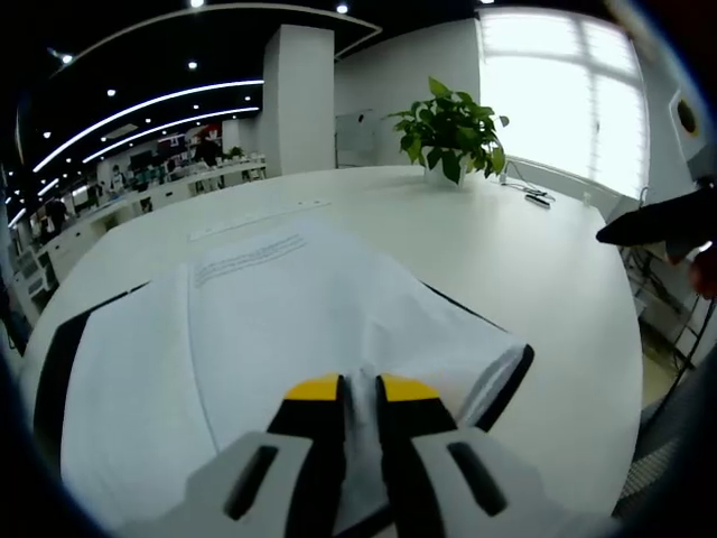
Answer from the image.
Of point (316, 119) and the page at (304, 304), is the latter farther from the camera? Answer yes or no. no
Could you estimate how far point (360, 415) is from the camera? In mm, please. 98 millimetres from the camera.
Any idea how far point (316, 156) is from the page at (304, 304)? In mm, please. Around 2910 millimetres.
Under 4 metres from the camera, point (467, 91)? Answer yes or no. yes
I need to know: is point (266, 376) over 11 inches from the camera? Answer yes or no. no
